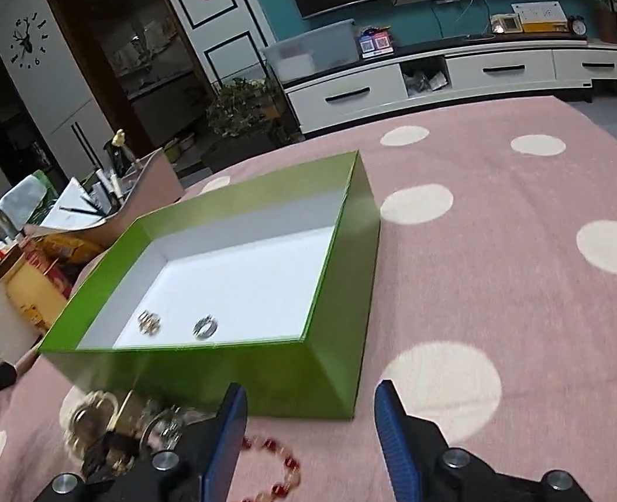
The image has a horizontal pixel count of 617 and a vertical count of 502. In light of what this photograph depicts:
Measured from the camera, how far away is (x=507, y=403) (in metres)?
0.156

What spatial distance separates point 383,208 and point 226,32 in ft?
6.784

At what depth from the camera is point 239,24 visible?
1.823m

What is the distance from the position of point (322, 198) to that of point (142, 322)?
0.695 ft

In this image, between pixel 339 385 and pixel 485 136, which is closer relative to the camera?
pixel 339 385

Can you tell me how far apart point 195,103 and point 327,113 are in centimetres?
243.4

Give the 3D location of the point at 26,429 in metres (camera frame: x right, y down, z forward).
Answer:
(-0.329, 0.189, 0.280)

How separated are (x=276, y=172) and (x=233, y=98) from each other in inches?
71.26

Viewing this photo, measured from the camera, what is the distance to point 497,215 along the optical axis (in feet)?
0.919

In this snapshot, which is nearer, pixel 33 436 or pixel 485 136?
pixel 33 436

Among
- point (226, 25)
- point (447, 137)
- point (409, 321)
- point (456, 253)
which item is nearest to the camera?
point (409, 321)

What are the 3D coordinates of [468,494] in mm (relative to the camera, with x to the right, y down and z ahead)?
(34, 49, 57)

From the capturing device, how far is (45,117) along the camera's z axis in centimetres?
231.6

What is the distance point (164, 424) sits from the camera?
0.215 m

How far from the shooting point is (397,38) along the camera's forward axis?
5.800 feet

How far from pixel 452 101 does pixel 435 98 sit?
0.320 ft

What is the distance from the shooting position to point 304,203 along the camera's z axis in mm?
342

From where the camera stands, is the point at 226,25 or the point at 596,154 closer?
the point at 596,154

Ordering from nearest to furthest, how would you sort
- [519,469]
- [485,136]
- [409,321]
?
1. [519,469]
2. [409,321]
3. [485,136]

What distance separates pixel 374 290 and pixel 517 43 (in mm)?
1834

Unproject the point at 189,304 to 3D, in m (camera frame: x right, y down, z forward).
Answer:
(-0.117, 0.050, 0.338)

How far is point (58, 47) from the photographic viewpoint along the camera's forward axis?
1.916 m

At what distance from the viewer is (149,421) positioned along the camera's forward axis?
21.9cm
